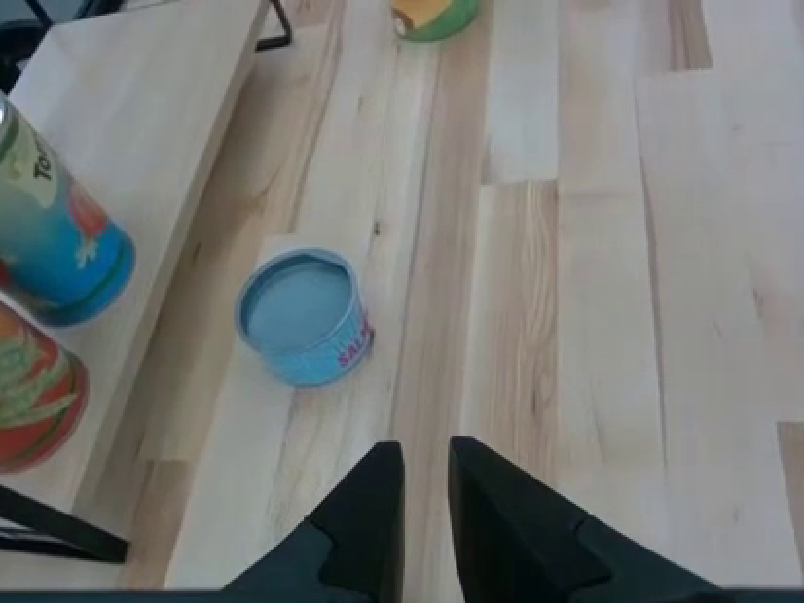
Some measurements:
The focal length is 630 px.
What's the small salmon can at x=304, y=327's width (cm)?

approximately 6.3 centimetres

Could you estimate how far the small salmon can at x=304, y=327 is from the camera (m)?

approximately 0.321 metres

